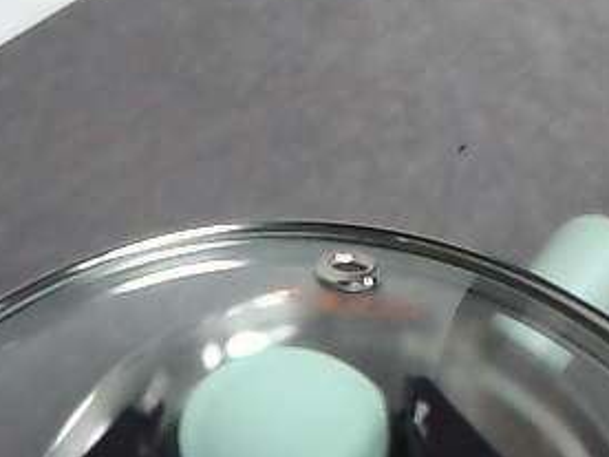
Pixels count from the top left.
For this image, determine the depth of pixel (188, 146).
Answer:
~55.9 centimetres
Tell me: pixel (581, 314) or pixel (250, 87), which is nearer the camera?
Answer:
pixel (581, 314)
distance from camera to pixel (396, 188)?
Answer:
~53.4 centimetres
